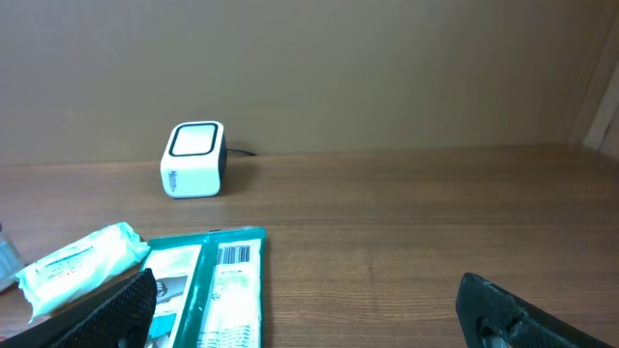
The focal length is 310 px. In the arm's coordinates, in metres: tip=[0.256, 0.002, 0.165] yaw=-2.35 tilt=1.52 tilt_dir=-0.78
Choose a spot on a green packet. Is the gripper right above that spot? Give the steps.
Green packet: pixel (215, 296)
Going straight down, the gripper lands: below the image
Error right in the image: about -0.092 m
Error up in the image: about 0.139 m
Image right, in the arm's axes = (cos(yaw), sin(yaw)) = (cos(-2.35), sin(-2.35)) = (-0.703, -0.711)
Image up, in the arm's axes = (-sin(yaw), cos(yaw)) = (0.711, -0.703)
Move = error right * image right + error up * image up = -0.092 * (-0.703, -0.711) + 0.139 * (0.711, -0.703) = (0.164, -0.032) m
Goal = tip + move = (0.256, 0.002) + (0.164, -0.032) = (0.420, -0.030) m
Distance to move = sqrt(0.164^2 + (-0.032)^2) = 0.167 m
Lined up (within 0.02 m)? 0.167 >= 0.02, so no
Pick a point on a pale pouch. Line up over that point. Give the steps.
Pale pouch: pixel (82, 263)
Going straight down, the gripper lands: below the image
Error right in the image: about -0.244 m
Error up in the image: about 0.180 m
Image right, in the arm's axes = (cos(yaw), sin(yaw)) = (cos(-2.35), sin(-2.35)) = (-0.703, -0.711)
Image up, in the arm's axes = (-sin(yaw), cos(yaw)) = (0.711, -0.703)
Move = error right * image right + error up * image up = -0.244 * (-0.703, -0.711) + 0.180 * (0.711, -0.703) = (0.300, 0.047) m
Goal = tip + move = (0.256, 0.002) + (0.300, 0.047) = (0.556, 0.049) m
Distance to move = sqrt(0.300^2 + 0.047^2) = 0.304 m
Lined up before the move (within 0.02 m)? 0.304 >= 0.02, so no
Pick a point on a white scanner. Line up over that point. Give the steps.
White scanner: pixel (193, 159)
Going straight down, the gripper lands: below the image
Error right in the image: about -0.179 m
Error up in the image: about 0.367 m
Image right, in the arm's axes = (cos(yaw), sin(yaw)) = (cos(-2.35), sin(-2.35)) = (-0.703, -0.711)
Image up, in the arm's axes = (-sin(yaw), cos(yaw)) = (0.711, -0.703)
Move = error right * image right + error up * image up = -0.179 * (-0.703, -0.711) + 0.367 * (0.711, -0.703) = (0.387, -0.131) m
Goal = tip + move = (0.256, 0.002) + (0.387, -0.131) = (0.643, -0.129) m
Distance to move = sqrt(0.387^2 + (-0.131)^2) = 0.409 m
Lined up before the move (within 0.02 m)? 0.409 >= 0.02, so no
